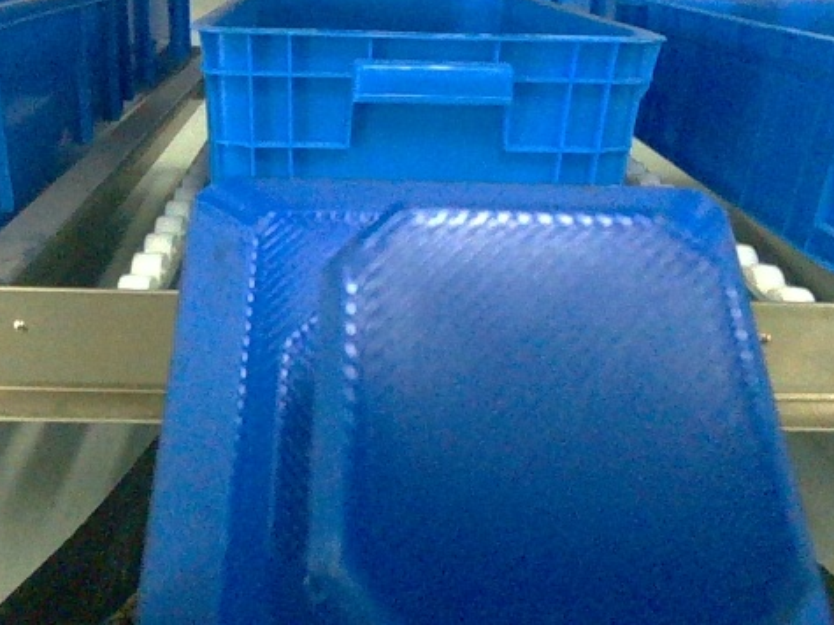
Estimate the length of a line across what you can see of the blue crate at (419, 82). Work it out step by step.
Physical size ≈ 29.5 cm
Opposite edges: (205, 80), (644, 86)
Size in the image = sqrt((644 - 205)^2 + (86 - 80)^2) = 439 px
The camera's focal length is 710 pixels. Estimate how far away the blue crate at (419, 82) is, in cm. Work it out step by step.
Depth = focal length * physical size / size in the image = 710 * 29.5 / 439 = 47.7 cm
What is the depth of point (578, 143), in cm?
49.1
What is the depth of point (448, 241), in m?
0.080
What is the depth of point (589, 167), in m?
0.499
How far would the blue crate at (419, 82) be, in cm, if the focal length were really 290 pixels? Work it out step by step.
Depth = focal length * physical size / size in the image = 290 * 29.5 / 439 = 19.5 cm
